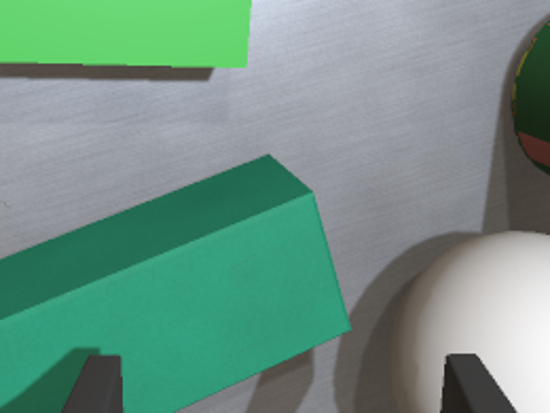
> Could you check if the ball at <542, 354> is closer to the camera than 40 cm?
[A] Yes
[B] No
[A] Yes
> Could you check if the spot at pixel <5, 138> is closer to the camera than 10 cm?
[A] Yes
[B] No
[B] No
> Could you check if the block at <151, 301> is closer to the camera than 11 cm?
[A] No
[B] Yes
[A] No
